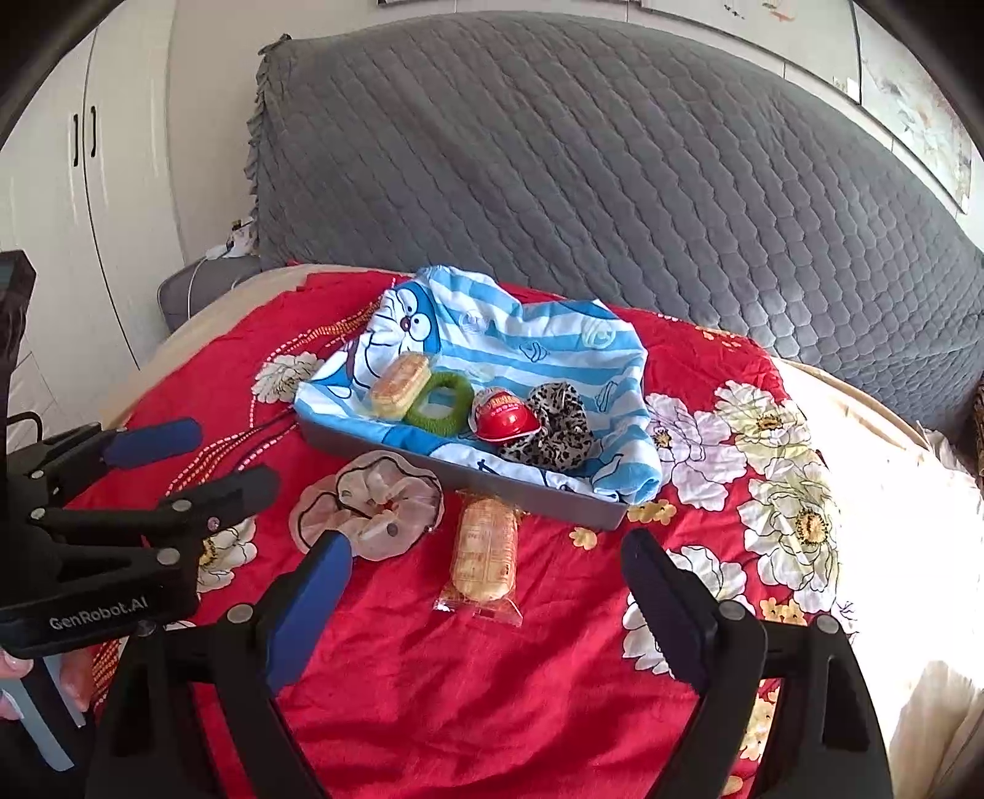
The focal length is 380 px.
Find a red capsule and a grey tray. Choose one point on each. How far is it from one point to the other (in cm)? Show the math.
Red capsule: at (505, 418), depth ~ 31.4 cm
Grey tray: at (553, 501), depth ~ 27.9 cm
Gap in the image plane ~ 7.3 cm
Depth gap = 31.4 - 27.9 = 3.5 cm
Straight-line distance = sqrt(gap in the image plane**2 + depth gap**2) = sqrt(7.3**2 + 3.5**2) = 8.1 cm
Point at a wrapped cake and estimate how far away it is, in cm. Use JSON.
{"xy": [400, 385], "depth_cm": 34.1}
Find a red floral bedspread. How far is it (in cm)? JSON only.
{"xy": [706, 368], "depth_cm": 43.1}
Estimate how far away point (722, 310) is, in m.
0.573
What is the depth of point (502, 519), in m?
0.262
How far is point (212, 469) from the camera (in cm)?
30.2
